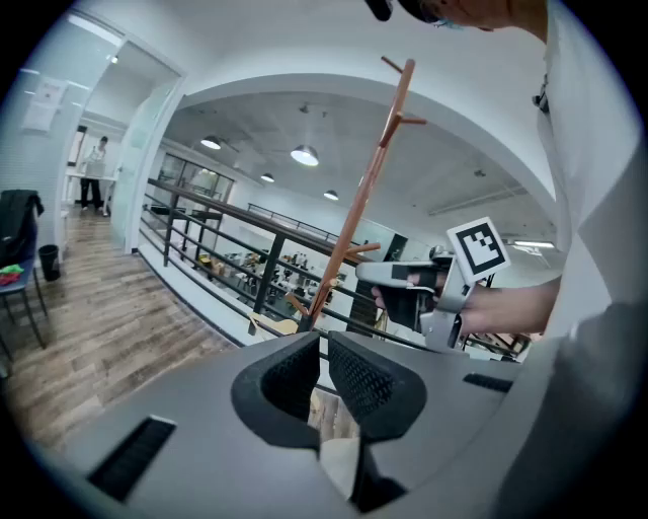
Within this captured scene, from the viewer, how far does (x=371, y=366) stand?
0.064 metres

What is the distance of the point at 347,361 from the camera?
8.0 cm

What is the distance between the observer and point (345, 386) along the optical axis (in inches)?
3.13

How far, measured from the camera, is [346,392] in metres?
0.078

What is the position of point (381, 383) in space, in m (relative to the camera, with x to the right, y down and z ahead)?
(0.027, 0.059, 0.057)

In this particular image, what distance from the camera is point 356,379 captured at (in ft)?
0.233

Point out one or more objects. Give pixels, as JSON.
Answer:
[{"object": "bare pole", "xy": [363, 193]}]

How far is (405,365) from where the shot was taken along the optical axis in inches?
2.31

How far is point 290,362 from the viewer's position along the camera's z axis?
0.073 m

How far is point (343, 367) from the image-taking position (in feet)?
0.274
